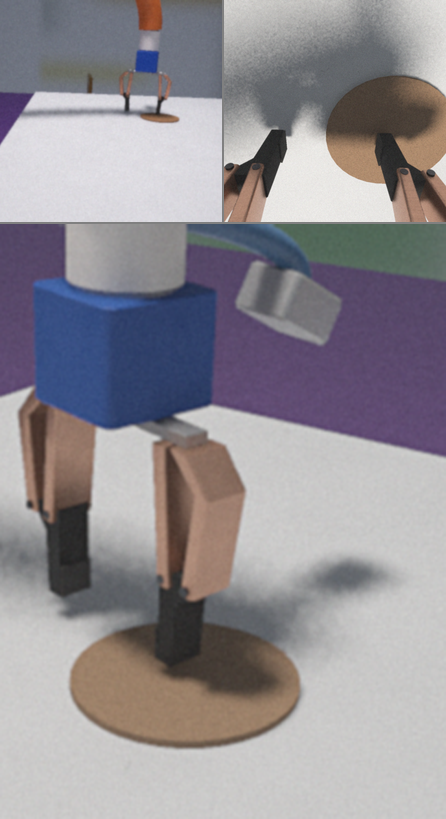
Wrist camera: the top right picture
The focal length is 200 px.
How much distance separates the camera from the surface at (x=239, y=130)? 16.6 cm.
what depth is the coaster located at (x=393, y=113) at 15.0 cm.
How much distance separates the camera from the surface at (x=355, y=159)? 17.2 cm.
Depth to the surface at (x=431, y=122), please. 15.3 cm.
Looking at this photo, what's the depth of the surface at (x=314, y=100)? 15.2 cm.
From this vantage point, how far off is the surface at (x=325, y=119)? 15.9 cm.
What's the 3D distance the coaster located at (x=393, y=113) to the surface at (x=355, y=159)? 5.3 cm.
